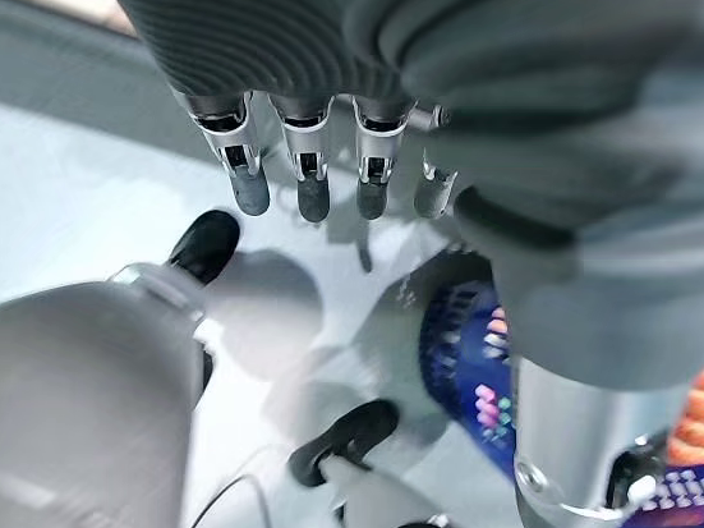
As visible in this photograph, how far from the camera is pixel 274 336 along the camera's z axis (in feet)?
2.09

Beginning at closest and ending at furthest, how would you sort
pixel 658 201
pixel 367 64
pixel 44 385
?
1. pixel 658 201
2. pixel 367 64
3. pixel 44 385

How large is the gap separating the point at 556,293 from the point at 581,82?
1.10 inches

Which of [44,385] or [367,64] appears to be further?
[44,385]

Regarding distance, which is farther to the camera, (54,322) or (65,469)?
(54,322)

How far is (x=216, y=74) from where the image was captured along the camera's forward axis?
0.286 ft

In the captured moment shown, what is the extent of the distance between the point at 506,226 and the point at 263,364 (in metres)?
0.62

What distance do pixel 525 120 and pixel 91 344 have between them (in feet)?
0.45

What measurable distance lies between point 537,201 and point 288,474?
707mm

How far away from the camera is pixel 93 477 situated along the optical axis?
0.319 ft

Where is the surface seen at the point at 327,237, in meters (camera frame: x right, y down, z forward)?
(-0.039, -0.042, 0.649)

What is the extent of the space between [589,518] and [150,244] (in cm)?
61.7

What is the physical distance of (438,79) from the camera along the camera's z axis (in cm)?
6.3

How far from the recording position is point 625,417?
0.07m

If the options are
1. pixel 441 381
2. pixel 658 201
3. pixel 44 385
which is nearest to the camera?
pixel 658 201

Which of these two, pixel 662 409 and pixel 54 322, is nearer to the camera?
pixel 662 409

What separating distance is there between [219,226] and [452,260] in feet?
1.25

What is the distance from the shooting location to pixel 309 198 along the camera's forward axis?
0.19 m

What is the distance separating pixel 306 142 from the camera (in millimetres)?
168

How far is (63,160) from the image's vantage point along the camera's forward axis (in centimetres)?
56.1

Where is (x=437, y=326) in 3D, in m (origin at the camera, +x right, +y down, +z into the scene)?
(0.120, 0.089, 0.556)

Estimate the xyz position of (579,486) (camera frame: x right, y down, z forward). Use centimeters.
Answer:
(4.4, 4.4, 7.5)

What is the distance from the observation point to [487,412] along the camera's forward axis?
45.1 centimetres
